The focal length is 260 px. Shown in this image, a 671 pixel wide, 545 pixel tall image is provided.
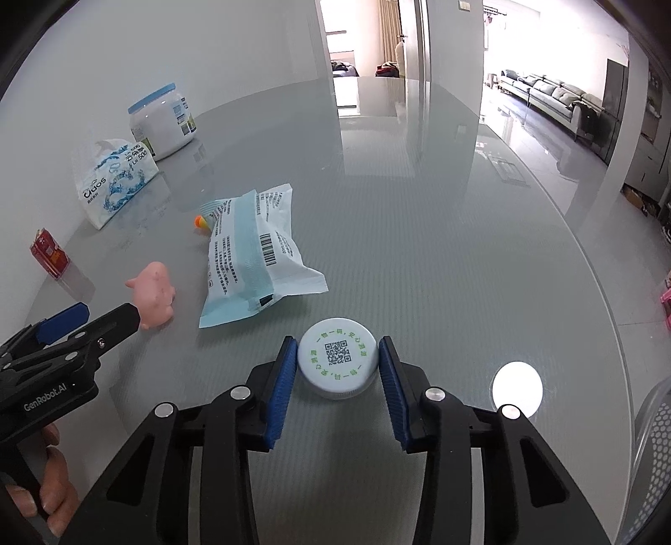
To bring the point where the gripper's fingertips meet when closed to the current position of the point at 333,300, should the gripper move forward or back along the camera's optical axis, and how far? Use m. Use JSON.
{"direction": "forward", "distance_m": 0.028}

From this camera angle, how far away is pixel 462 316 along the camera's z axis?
14.0 cm

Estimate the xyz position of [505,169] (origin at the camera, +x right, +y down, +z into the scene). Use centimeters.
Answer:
(20.1, -14.0, 23.6)

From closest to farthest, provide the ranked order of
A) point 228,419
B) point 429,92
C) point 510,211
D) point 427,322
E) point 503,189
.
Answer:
point 228,419 < point 427,322 < point 510,211 < point 503,189 < point 429,92

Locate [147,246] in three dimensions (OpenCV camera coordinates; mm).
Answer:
(-212, -45, 229)

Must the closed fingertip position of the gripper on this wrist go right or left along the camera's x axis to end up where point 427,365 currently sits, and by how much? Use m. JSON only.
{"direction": "right", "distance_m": 0.047}

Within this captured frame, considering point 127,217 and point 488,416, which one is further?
point 127,217

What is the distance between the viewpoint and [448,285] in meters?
0.15

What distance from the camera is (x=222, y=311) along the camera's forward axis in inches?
5.37

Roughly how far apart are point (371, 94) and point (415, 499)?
0.68m

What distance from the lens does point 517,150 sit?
1822mm

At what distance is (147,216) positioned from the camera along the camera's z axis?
10.77 inches

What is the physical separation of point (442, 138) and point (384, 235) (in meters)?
0.22

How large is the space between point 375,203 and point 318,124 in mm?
252

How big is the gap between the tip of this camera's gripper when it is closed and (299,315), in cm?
4.0

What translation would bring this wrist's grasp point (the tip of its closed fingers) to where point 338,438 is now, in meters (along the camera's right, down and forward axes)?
(-0.001, 0.037, -0.019)

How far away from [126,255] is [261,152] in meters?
0.23

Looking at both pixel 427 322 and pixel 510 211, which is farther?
pixel 510 211

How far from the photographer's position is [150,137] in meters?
0.37

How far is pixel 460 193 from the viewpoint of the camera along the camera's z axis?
21.0 centimetres

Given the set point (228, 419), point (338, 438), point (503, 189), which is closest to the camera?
point (228, 419)

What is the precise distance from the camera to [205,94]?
31.39 inches

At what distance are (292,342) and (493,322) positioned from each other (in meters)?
0.12

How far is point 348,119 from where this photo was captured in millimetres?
362

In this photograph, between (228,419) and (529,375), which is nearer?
(228,419)

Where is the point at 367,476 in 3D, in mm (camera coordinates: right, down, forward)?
(14, 89, 97)

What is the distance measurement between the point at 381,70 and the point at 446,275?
397.2cm
